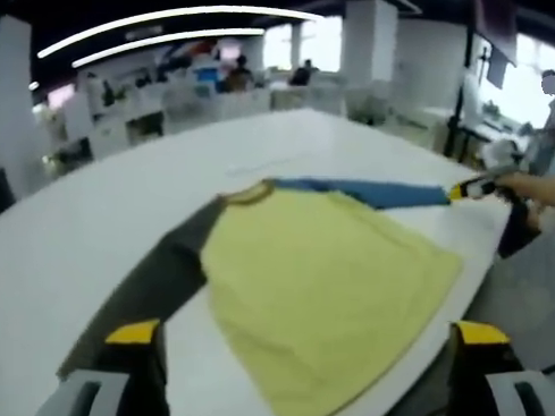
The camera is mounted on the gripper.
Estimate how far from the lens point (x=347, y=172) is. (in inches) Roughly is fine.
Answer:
24 inches
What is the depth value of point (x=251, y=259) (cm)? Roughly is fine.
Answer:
36 centimeters
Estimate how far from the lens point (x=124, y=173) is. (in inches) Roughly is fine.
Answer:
27 inches
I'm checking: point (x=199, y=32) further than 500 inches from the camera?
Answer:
no
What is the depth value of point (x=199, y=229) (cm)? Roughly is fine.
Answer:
42 centimeters
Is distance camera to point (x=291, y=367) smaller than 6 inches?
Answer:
no
